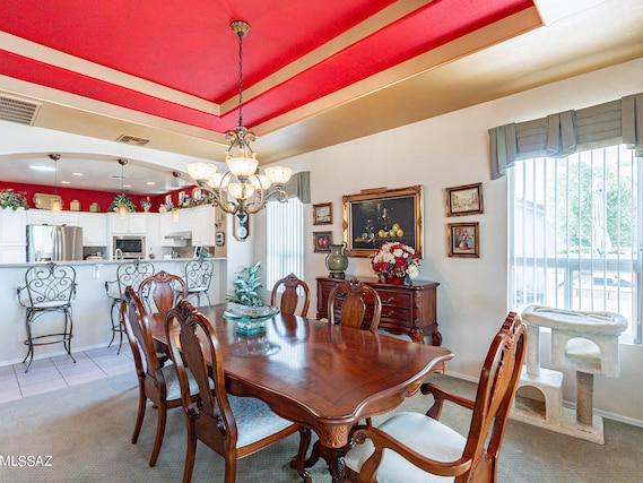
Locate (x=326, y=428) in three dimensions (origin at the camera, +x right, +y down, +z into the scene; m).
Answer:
(0.02, 0.66, 1.18)

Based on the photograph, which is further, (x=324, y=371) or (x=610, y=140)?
(x=610, y=140)

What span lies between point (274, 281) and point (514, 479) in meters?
4.01

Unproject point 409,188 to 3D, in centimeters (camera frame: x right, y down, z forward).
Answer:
(96, -58, 365)

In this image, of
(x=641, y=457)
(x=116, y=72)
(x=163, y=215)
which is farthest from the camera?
(x=163, y=215)

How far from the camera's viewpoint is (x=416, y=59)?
2.57 m

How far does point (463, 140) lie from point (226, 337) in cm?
283

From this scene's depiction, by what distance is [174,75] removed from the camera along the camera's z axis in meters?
3.06

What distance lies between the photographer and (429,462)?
111cm

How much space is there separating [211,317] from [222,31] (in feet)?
7.26

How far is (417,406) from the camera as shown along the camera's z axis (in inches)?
107

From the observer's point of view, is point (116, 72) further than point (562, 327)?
Yes

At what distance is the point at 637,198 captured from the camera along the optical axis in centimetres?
251

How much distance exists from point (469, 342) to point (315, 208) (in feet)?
8.31

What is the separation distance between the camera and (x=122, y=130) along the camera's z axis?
148 inches

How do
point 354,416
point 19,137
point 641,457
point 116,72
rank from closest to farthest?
point 354,416 < point 641,457 < point 116,72 < point 19,137

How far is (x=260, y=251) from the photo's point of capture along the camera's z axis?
5.59 m

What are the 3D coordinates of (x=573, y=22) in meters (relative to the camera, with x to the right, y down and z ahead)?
(1.52, -1.32, 2.03)

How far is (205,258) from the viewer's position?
5184 millimetres

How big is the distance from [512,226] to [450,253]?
1.98 ft

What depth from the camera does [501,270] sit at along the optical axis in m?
3.10

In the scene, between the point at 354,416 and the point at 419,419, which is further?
the point at 419,419

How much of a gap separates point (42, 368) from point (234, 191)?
10.2 ft
